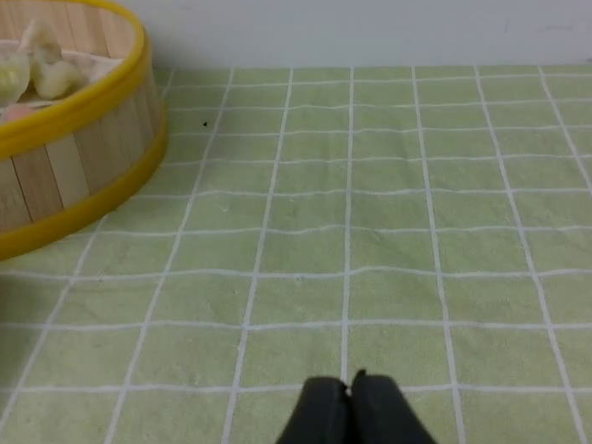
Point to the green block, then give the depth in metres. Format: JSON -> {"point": null, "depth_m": null}
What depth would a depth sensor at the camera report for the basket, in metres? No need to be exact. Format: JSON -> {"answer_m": 0.41}
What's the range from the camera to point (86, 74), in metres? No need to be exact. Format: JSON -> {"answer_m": 0.53}
